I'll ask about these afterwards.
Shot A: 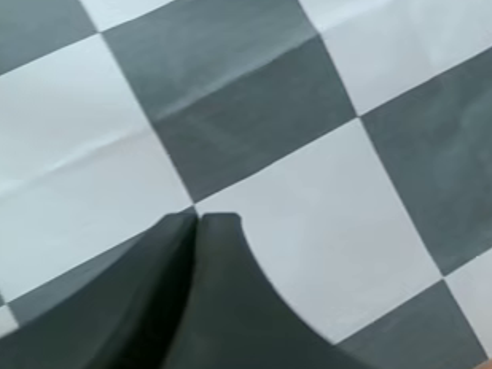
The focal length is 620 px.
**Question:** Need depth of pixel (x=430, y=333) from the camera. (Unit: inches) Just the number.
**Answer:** 20.7

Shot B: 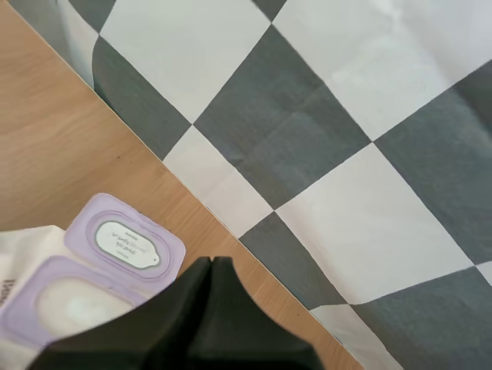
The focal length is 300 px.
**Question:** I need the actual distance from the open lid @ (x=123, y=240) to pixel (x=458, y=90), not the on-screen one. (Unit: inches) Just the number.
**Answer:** 12.8

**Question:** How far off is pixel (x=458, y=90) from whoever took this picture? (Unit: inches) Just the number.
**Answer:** 9.4

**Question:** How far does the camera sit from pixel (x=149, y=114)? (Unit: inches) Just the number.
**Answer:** 15.8

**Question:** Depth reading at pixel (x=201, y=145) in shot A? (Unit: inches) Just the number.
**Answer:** 19.6

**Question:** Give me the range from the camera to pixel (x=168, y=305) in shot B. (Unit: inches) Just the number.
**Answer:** 2.9

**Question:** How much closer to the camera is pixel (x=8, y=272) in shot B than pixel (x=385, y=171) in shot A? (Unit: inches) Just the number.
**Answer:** 10.7

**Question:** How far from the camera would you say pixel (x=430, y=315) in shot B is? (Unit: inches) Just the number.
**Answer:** 12.9

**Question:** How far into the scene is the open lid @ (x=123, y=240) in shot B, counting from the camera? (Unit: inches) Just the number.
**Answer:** 11.5

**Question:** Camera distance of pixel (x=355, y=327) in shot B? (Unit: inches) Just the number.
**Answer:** 16.1

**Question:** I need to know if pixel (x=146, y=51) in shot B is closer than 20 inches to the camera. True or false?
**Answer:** True

